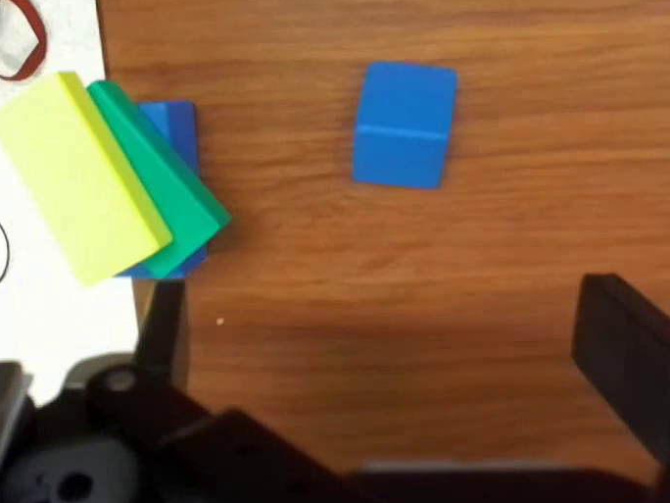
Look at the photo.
### How far does the camera sit from the point at (x=224, y=405)? In centimeters, please. No need to be exact. Format: JSON
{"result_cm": 30}

### Where along the depth axis is the point at (x=626, y=150), counting from the camera? In centimeters, please. No need to be exact. Format: JSON
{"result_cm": 25}

### Give me the depth of the point at (x=194, y=246). In centimeters, please. No need to be exact. Format: JSON
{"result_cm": 23}

### Quick one: depth of the point at (x=312, y=332)? In centimeters, please. No need to be exact. Format: JSON
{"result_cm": 28}

